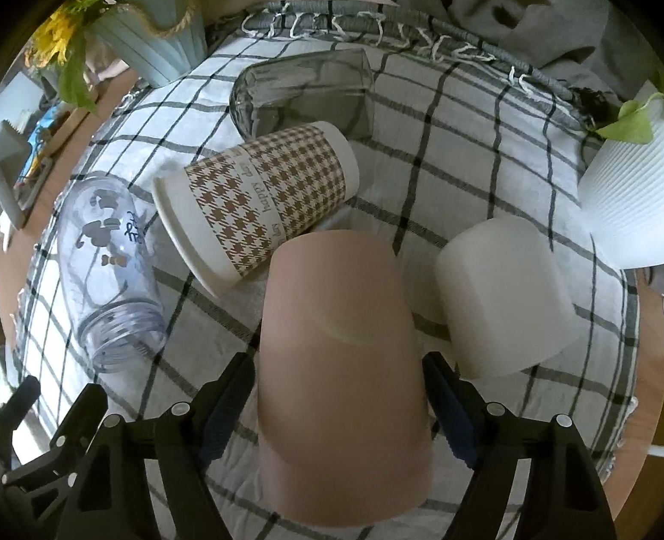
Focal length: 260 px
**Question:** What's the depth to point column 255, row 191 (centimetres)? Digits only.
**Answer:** 10

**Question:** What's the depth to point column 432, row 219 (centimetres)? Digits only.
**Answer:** 16

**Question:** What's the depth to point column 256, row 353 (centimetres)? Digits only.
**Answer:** 14

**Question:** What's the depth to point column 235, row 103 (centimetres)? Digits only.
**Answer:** 14

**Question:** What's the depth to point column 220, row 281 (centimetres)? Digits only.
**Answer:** 11

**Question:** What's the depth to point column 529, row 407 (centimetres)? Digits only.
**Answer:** 12

